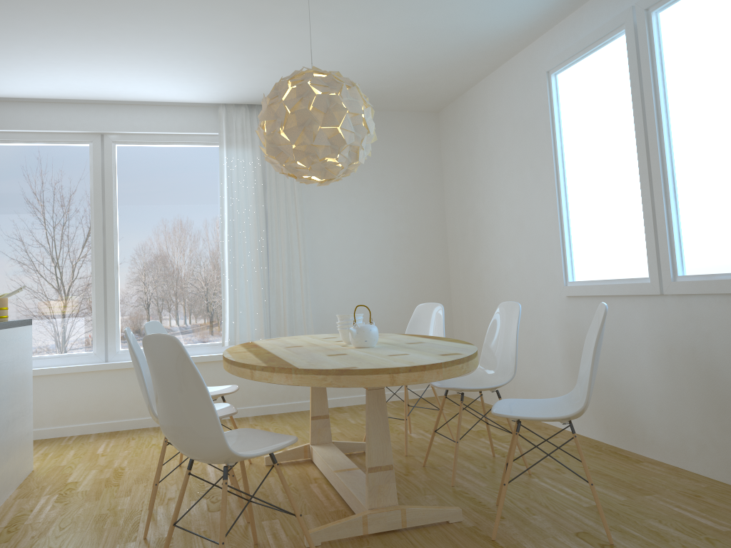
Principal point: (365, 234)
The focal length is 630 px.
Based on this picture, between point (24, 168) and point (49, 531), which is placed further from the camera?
point (24, 168)

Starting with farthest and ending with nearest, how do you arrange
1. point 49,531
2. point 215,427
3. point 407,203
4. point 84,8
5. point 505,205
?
point 407,203, point 505,205, point 84,8, point 49,531, point 215,427

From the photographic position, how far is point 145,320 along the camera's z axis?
5325 mm

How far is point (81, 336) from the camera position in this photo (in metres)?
5.17

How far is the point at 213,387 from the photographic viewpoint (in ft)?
12.7

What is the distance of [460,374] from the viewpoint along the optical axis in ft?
7.95

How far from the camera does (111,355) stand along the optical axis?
519cm

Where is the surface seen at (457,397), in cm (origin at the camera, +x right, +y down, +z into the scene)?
(84, 148, 572)

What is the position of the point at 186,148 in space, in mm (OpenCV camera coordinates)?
(-1575, -758, 5564)

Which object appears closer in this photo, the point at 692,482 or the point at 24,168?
the point at 692,482

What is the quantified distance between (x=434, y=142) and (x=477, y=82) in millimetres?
936

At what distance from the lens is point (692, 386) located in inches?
125

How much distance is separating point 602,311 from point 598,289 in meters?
1.27

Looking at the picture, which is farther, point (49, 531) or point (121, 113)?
point (121, 113)

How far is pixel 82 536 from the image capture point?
2776 millimetres

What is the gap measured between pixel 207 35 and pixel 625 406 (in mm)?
3430

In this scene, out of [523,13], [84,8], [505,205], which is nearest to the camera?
[84,8]

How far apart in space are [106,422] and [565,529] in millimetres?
3841

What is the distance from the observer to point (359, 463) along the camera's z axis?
3.71 m

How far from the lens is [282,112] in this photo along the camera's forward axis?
10.4ft

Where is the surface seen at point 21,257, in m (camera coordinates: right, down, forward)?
(-2.79, 0.19, 5.11)

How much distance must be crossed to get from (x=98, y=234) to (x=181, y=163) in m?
0.92

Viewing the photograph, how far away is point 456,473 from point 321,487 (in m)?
0.73
